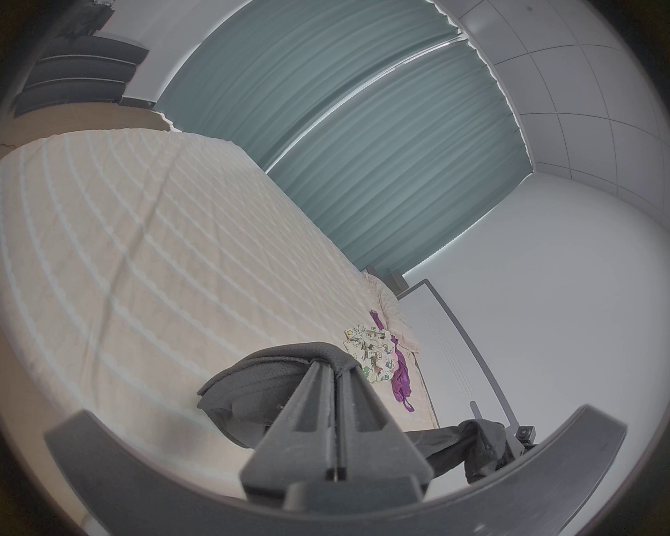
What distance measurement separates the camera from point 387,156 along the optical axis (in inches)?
56.45

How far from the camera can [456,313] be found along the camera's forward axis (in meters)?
1.259

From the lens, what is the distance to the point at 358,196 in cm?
162.2

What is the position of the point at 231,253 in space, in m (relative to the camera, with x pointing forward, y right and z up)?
(0.481, -0.297, 0.042)

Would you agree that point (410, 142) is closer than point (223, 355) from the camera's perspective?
No

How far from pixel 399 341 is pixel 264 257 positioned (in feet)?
3.527

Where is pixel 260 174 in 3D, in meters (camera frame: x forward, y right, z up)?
(1.074, -0.494, 0.619)

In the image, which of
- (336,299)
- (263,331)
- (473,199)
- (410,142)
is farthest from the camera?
(473,199)

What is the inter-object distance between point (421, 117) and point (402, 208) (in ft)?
2.927

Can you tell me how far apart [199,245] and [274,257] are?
293 mm

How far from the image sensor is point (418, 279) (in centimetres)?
182.0

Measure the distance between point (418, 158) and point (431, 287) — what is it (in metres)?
1.214

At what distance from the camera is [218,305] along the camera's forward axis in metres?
0.352

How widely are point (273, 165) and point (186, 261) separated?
56.83 inches

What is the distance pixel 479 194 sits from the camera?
1.572 meters

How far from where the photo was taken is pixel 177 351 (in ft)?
0.738

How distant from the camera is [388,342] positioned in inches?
30.03

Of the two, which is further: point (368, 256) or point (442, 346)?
point (368, 256)

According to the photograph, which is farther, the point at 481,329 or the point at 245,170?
the point at 481,329

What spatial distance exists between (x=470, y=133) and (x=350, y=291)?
1943 millimetres

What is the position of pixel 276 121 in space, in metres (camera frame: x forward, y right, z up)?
(1.254, -0.500, 1.253)

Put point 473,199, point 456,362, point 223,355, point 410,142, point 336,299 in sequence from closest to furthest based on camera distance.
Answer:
point 223,355
point 336,299
point 456,362
point 410,142
point 473,199

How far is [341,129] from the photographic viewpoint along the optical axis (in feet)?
4.312
